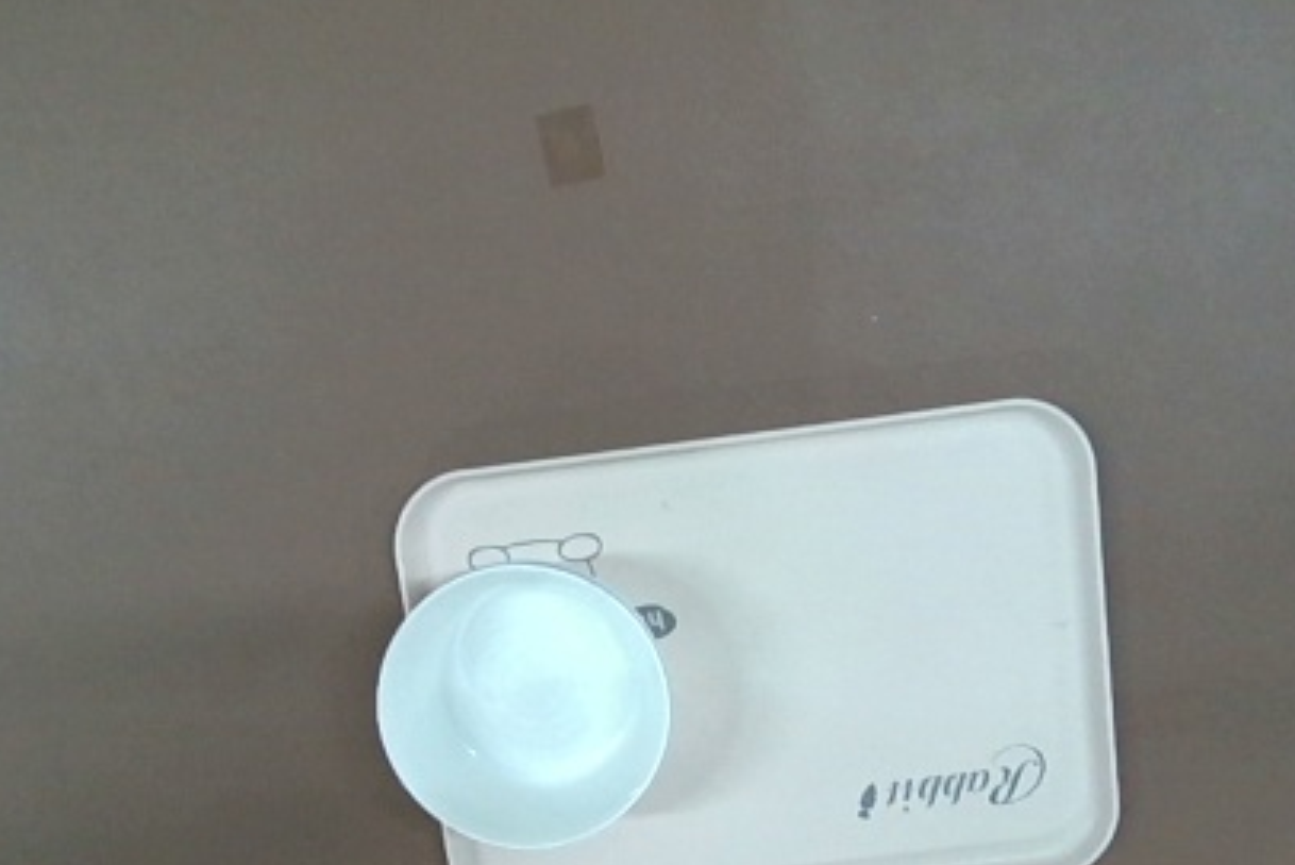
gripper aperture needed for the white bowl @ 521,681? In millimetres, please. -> 118
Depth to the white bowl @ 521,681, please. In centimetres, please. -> 54
